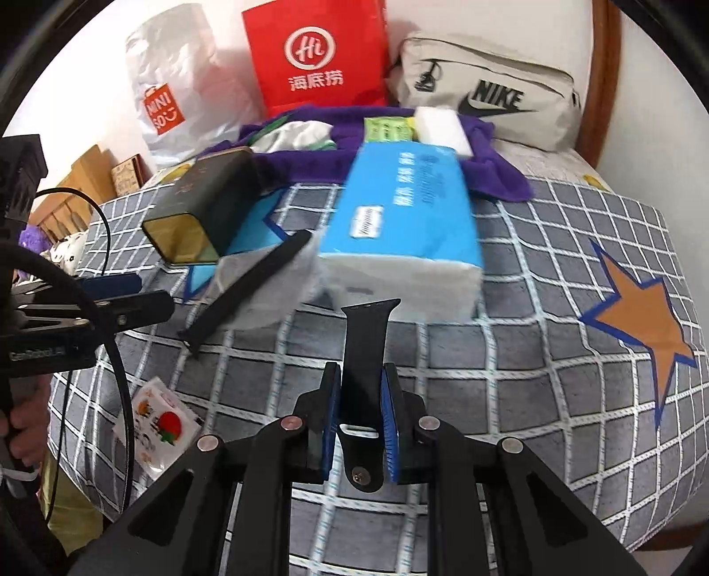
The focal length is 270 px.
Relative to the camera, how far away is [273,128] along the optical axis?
30.3 cm

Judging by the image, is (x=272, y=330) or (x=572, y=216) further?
(x=572, y=216)

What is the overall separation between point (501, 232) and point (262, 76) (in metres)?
0.473

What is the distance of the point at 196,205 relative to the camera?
0.594ft

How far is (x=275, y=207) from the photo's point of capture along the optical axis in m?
0.259

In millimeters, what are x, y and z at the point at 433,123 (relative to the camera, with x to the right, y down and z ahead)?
(84, -206, 259)

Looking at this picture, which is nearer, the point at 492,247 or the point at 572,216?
the point at 492,247

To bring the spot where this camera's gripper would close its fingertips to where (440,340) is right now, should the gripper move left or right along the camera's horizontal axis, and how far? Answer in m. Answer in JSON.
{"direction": "right", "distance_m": 0.047}

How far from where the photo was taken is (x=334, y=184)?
0.900 ft

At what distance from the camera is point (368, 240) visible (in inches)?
5.41

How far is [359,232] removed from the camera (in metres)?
0.141

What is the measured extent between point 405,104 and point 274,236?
34.5 centimetres

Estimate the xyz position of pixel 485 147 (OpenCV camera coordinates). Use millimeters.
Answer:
(145, -178, 255)

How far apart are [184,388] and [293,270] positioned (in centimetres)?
12.0

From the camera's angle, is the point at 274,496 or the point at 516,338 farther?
the point at 516,338

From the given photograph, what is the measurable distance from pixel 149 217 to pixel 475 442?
27.9 centimetres

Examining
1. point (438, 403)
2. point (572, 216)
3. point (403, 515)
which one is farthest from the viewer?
point (572, 216)

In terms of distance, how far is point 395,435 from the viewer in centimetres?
7.6

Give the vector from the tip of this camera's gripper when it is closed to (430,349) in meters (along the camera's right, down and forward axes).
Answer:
(0.040, -0.008, 0.027)

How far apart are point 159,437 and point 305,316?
5.33 inches

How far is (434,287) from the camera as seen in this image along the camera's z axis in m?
0.142

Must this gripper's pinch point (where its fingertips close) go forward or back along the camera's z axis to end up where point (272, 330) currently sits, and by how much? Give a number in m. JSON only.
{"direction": "forward", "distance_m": 0.042}

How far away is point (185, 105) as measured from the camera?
0.301m

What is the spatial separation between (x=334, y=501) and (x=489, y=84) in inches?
20.78

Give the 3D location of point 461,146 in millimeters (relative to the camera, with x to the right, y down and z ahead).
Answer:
(111, -171, 253)

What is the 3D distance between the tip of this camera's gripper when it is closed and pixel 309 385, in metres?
0.040

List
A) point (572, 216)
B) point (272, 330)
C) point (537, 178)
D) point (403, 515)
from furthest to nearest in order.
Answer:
point (537, 178) > point (572, 216) > point (272, 330) > point (403, 515)
